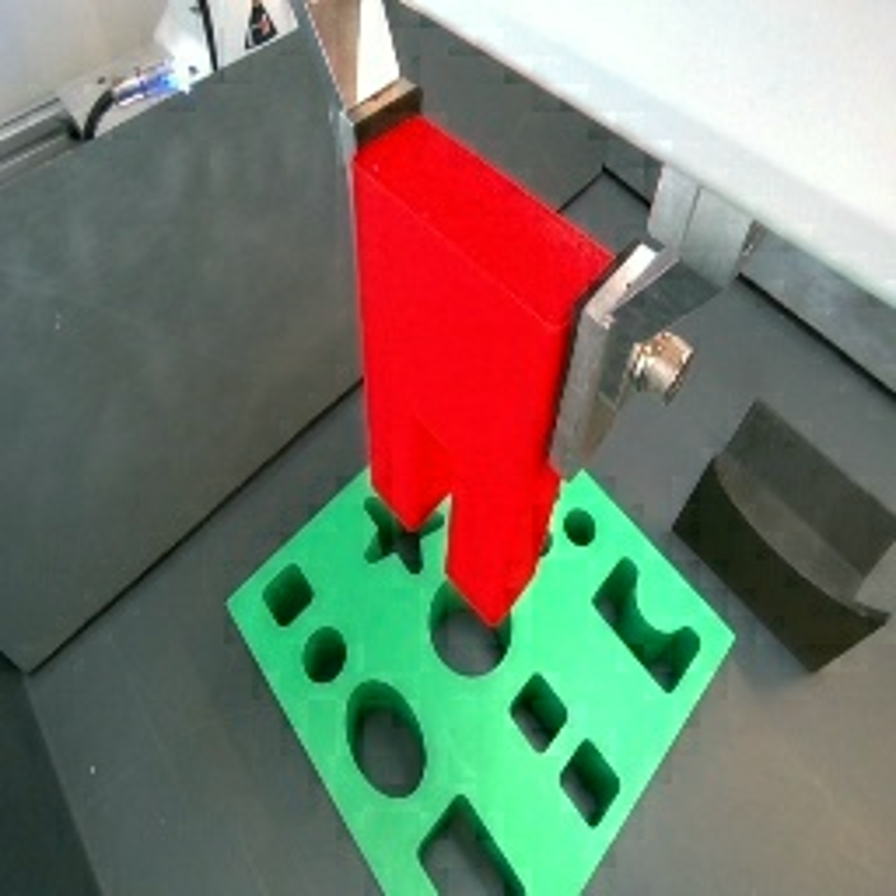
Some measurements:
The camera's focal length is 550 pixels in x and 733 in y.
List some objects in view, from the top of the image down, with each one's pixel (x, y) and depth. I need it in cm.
black curved block: [775, 519]; 43.0 cm
green board with holes: [523, 747]; 31.5 cm

